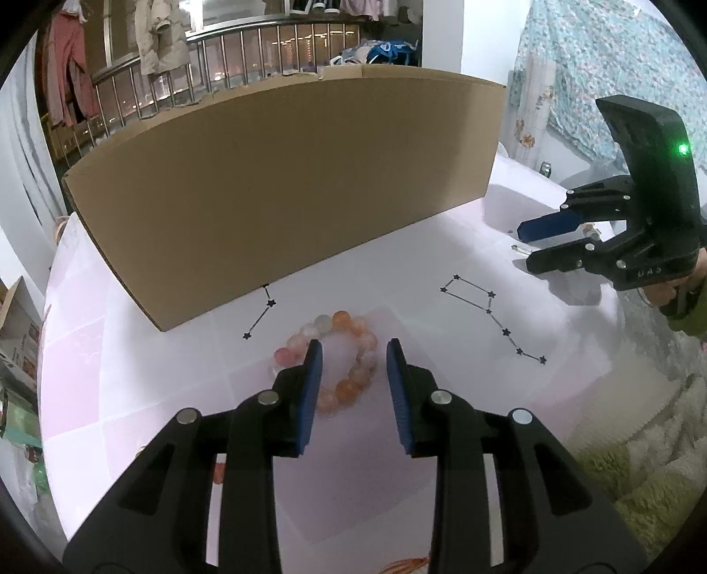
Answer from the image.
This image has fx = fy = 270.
From the lens, the worktop seen at (155,389) is about 11.2cm away.
The camera depth at the tall cardboard box seen at (287,186) is 12.5cm.
The point at (372,307) has a depth from the camera of 14.9cm.
